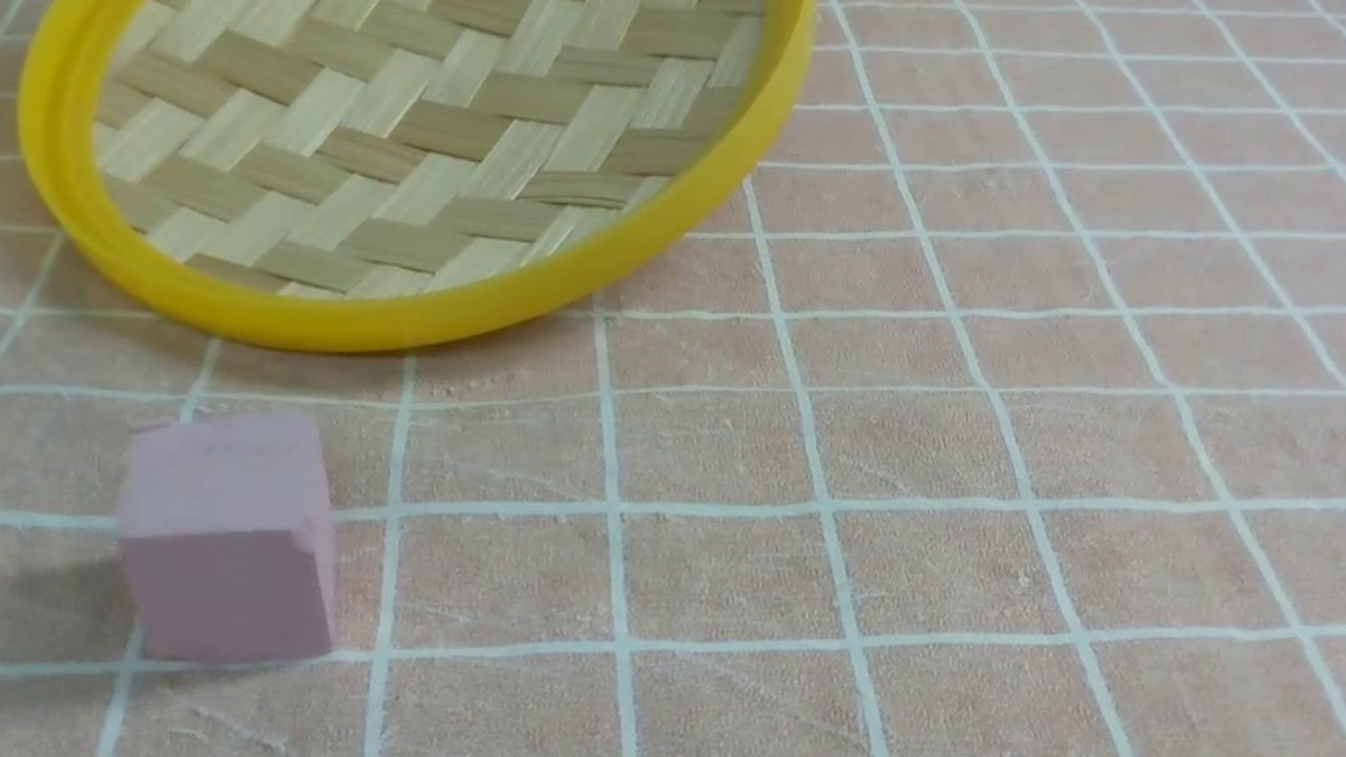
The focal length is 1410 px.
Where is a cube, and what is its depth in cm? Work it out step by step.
Location: (225, 507)
Edges: (215, 421), (238, 662)
Size in pixels = sqrt((238 - 215)^2 + (662 - 421)^2) = 242 px
True size: about 4.7 cm
Depth = focal length * true size / size in pixels = 1410 * 4.7 / 242 = 27.4 cm
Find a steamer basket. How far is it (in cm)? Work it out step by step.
Location: (384, 128)
Edges: (22, 140), (770, 140)
Size in pixels = 770 - 22 = 748 px
True size: about 20.3 cm
Depth = focal length * true size / size in pixels = 1410 * 20.3 / 748 = 38.3 cm
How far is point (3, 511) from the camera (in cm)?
30.3
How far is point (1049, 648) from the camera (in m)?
0.289
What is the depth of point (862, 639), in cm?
28.8
